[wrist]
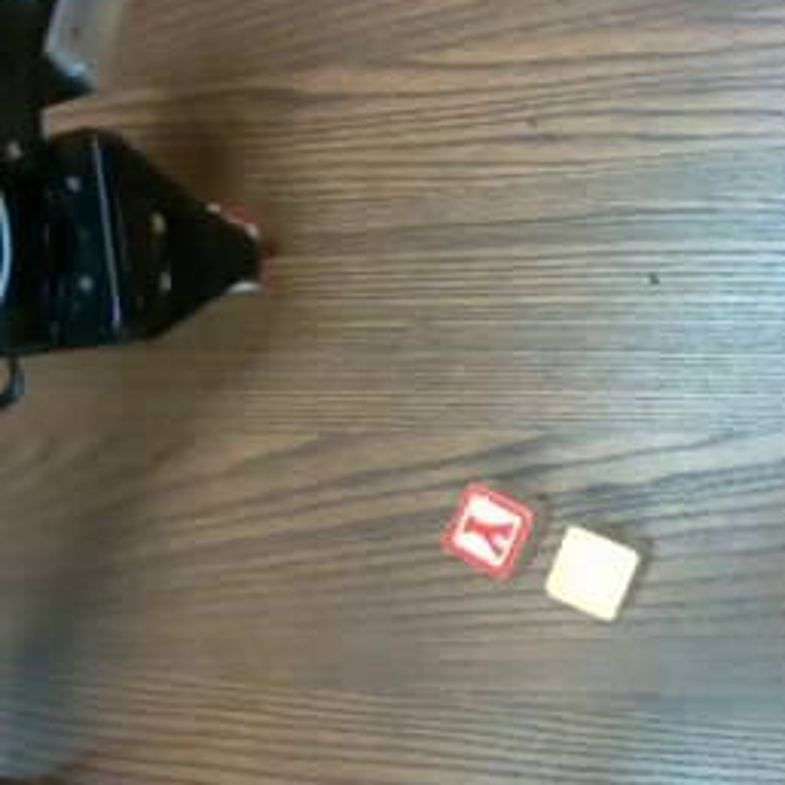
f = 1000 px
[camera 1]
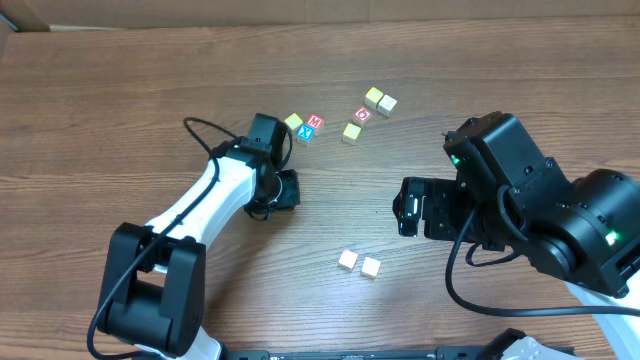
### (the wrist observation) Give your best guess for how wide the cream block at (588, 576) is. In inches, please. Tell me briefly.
Roughly 1.3 in.

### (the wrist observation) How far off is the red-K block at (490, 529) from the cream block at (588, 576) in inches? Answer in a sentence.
I get 1.7 in.

